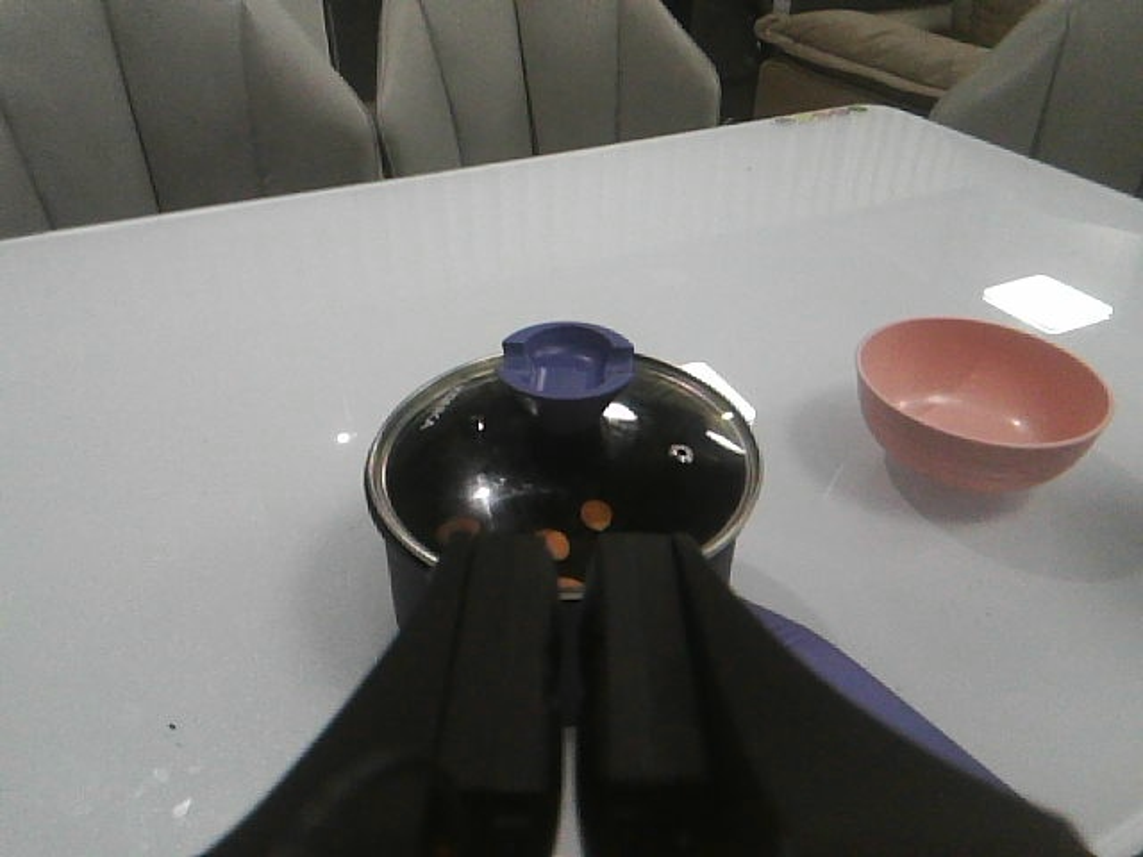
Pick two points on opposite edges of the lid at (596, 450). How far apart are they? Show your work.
Physical size: about 17.3 cm
Opposite edges: (372, 450), (756, 450)
Apparent size = 756 - 372 = 384 px
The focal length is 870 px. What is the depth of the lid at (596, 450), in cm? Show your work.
Distance = focal length * physical size / apparent size = 870 * 17.3 / 384 = 39.2 cm
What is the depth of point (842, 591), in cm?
44.3
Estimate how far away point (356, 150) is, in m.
1.029
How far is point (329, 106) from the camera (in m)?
1.016
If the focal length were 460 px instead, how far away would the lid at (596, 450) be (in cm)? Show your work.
Distance = focal length * physical size / apparent size = 460 * 17.3 / 384 = 20.7 cm
